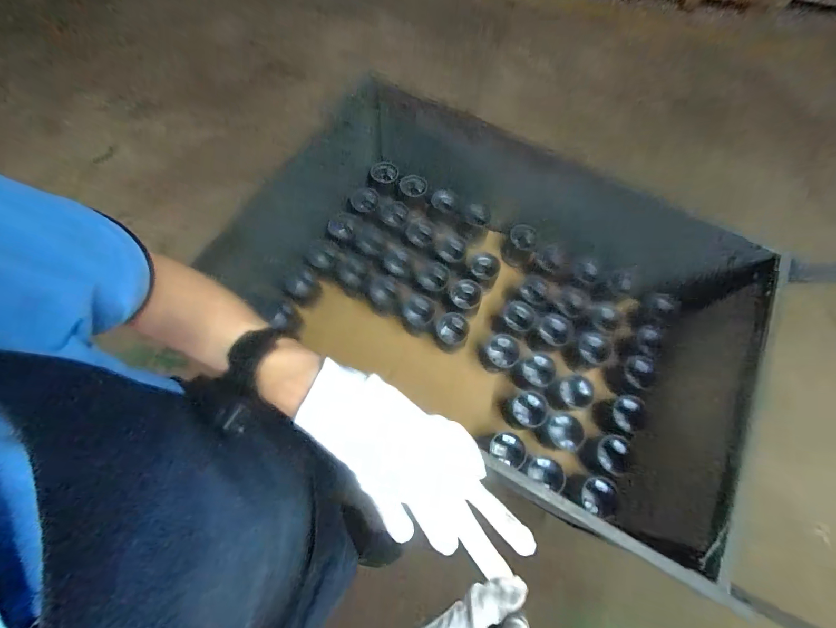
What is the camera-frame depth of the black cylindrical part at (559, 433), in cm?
94.4
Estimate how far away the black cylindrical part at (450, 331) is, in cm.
104.0
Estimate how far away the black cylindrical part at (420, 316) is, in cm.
106.7
